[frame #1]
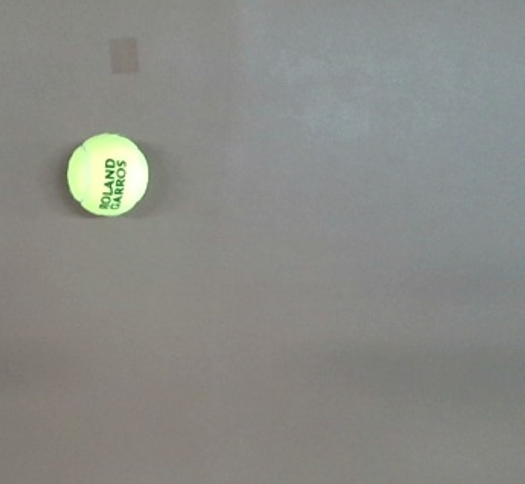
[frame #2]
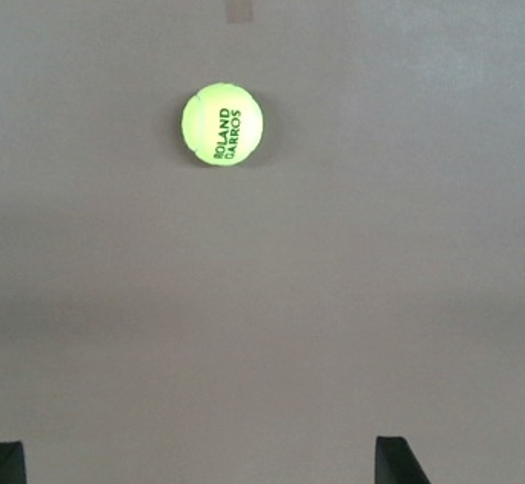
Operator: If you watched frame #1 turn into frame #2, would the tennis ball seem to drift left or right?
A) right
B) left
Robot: A
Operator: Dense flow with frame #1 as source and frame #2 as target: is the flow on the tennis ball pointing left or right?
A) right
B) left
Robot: A
